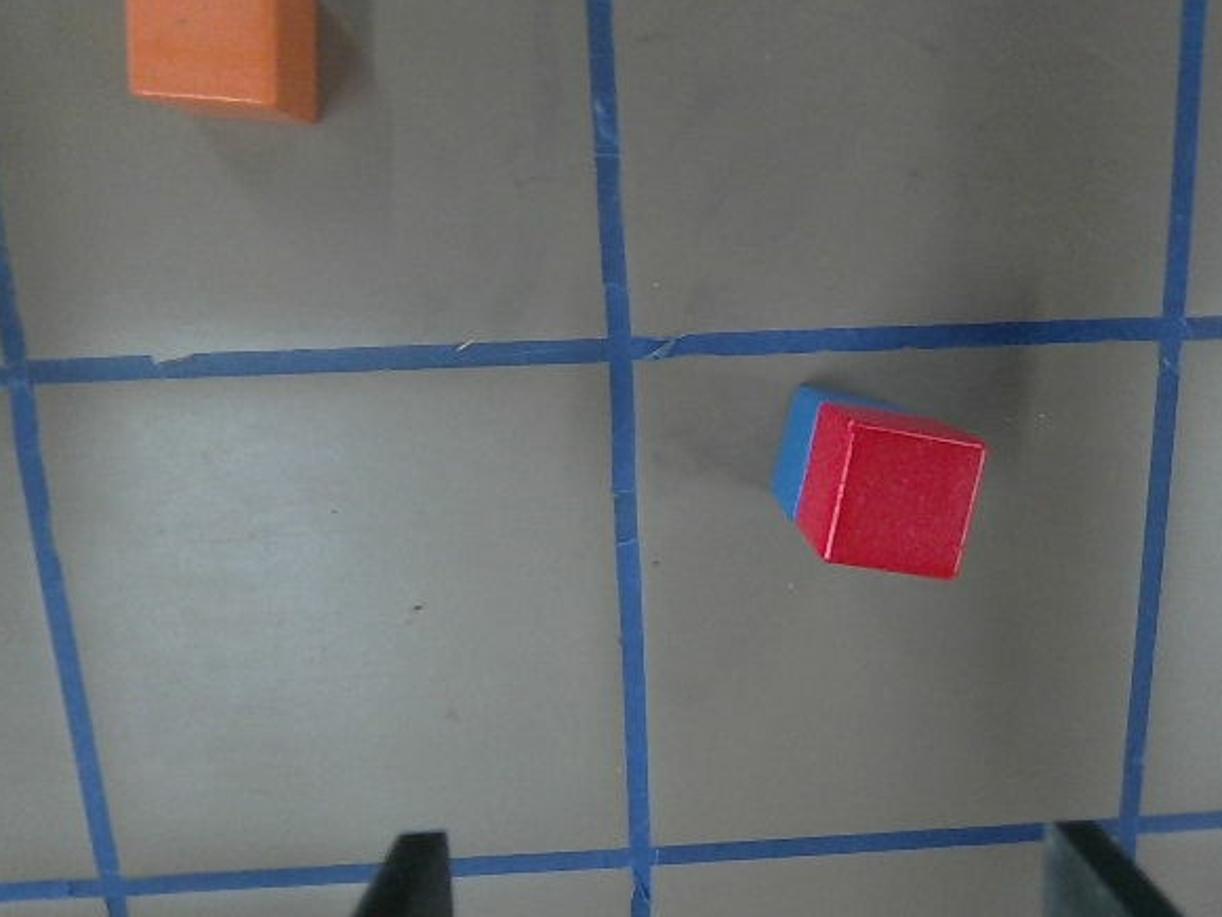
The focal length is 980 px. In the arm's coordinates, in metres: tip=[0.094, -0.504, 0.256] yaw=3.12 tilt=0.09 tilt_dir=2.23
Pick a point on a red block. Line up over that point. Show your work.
Red block: pixel (890, 476)
Spot straight below the gripper: (663, 521)
Offset right in the image: about 0.071 m
Offset up in the image: about 0.033 m
Image right, in the arm's axes = (cos(yaw), sin(yaw)) = (cos(3.12), sin(3.12)) = (-1.000, 0.022)
Image up, in the arm's axes = (-sin(yaw), cos(yaw)) = (-0.022, -1.000)
Move = offset right * image right + offset up * image up = 0.071 * (-1.000, 0.022) + 0.033 * (-0.022, -1.000) = (-0.072, -0.031) m
Target = tip + move = (0.094, -0.504) + (-0.072, -0.031) = (0.022, -0.535) m
Length of the move = sqrt((-0.072)^2 + (-0.031)^2) = 0.078 m
Lined up already (within 0.02 m)? 0.078 >= 0.02, so no
